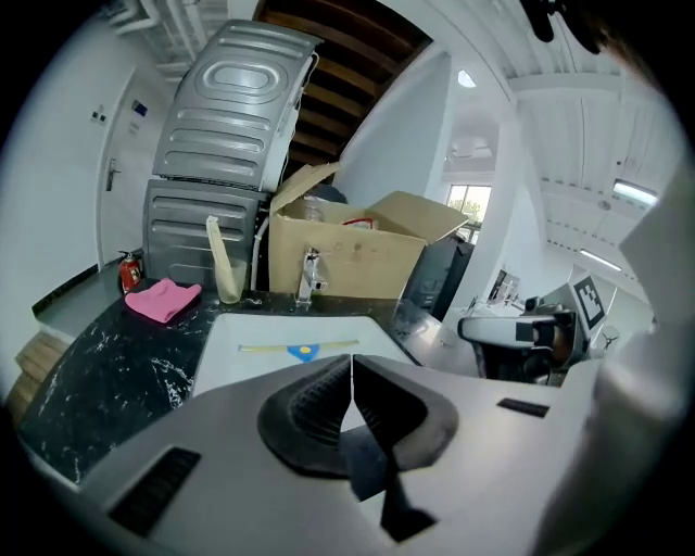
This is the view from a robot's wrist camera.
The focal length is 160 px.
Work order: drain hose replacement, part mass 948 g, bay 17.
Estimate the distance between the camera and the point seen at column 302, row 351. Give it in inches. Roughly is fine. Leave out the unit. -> 13
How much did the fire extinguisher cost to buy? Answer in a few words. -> Can't tell from the photo
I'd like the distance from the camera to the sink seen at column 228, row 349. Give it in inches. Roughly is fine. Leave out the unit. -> 10
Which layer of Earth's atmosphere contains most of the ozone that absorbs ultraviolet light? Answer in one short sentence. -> Most of the ozone is in the stratosphere.
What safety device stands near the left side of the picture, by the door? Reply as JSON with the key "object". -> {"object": "fire extinguisher"}
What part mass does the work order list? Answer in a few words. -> 948 g
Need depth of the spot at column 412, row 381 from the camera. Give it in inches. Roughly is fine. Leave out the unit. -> 3
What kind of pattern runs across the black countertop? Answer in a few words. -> White marble-like veins
